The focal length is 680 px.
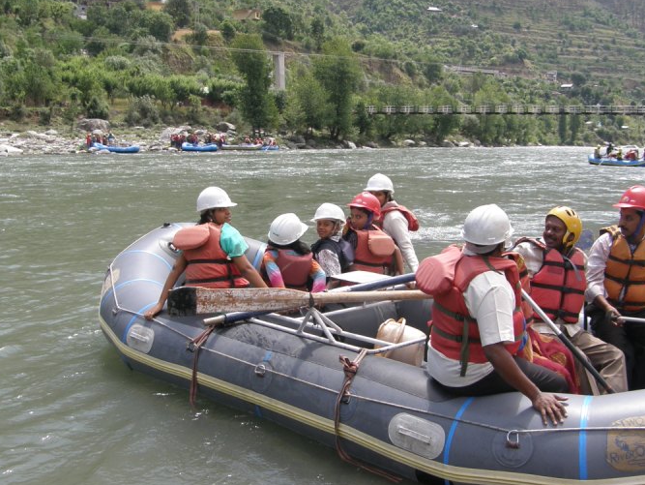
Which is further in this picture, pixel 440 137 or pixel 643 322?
pixel 440 137

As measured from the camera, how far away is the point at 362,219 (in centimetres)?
615

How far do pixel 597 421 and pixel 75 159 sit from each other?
30.8 metres

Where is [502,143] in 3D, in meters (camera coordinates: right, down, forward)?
(18.55, -10.17, 69.62)

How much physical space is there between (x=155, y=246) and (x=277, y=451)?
3154 millimetres

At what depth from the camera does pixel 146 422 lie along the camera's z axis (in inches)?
199

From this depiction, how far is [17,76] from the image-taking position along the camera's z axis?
137 feet

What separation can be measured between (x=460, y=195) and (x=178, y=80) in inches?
1472

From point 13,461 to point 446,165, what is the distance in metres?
31.7

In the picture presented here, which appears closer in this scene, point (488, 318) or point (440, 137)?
point (488, 318)

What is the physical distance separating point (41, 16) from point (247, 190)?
55.0m

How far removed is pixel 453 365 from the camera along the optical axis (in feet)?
11.9

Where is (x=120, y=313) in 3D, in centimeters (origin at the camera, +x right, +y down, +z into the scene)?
(-174, 61, 601)

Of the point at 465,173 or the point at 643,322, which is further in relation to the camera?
the point at 465,173

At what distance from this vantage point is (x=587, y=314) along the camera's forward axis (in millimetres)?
4810

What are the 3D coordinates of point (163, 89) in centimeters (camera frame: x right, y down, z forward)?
(-1160, -1123, 5075)

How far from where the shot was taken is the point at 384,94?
5847cm

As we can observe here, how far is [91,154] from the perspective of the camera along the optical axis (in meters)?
34.5

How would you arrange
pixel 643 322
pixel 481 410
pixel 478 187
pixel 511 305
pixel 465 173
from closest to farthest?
pixel 511 305 → pixel 481 410 → pixel 643 322 → pixel 478 187 → pixel 465 173

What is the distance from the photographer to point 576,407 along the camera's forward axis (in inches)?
139

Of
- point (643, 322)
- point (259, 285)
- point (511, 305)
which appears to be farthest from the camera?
point (259, 285)

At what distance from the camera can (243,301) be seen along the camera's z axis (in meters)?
4.82

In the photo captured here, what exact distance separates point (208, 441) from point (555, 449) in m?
2.39
